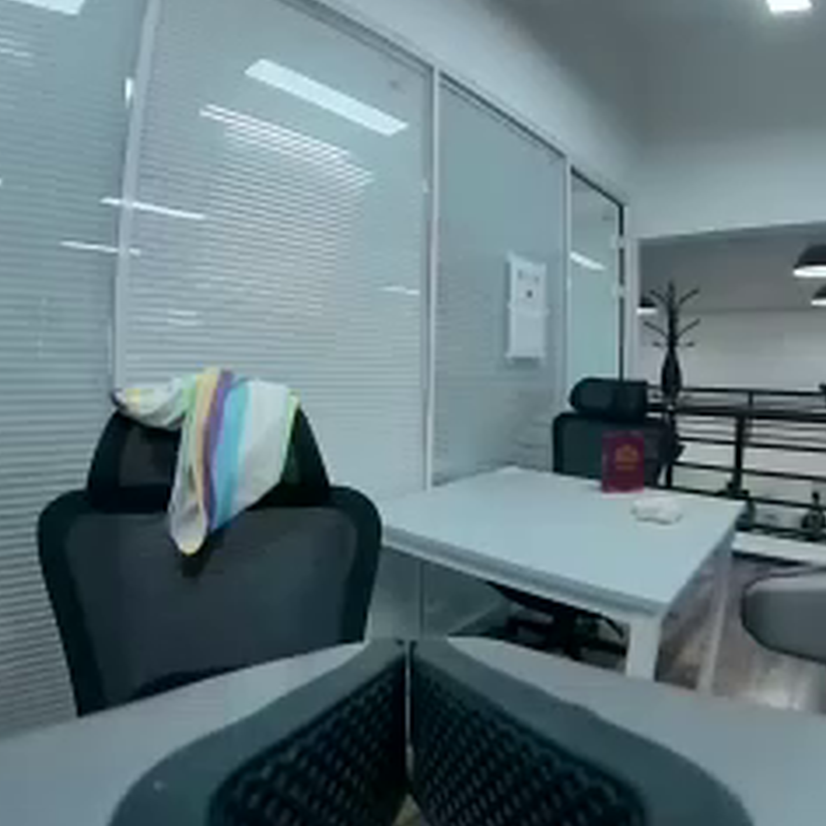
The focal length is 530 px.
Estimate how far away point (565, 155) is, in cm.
245.5
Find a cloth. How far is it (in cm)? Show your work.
Pixel: (232, 421)
Edge pixels: (196, 374), (249, 504)
Apparent size = √((249 − 196)² + (504 − 374)²) = 140 px
Real size ≈ 19.7 cm
Distance = focal length × real size / apparent size = 530 × 19.7 / 140 = 74.6 cm
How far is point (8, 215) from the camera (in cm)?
91.2
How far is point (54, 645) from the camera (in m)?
1.002
